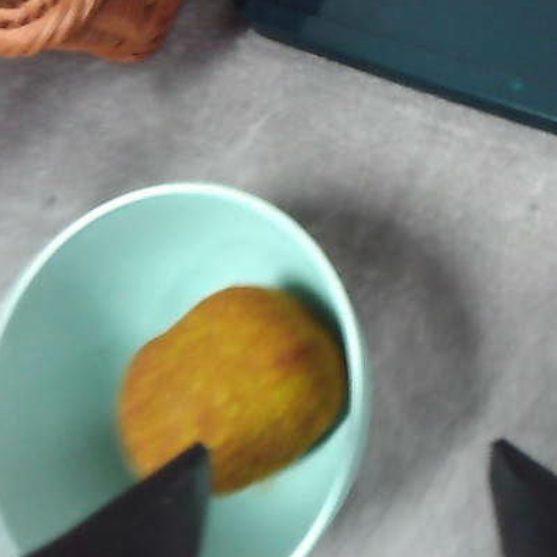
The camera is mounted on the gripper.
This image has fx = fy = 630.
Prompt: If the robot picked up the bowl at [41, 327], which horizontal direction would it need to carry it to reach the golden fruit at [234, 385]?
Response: right

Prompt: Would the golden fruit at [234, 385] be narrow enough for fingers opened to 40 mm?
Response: No

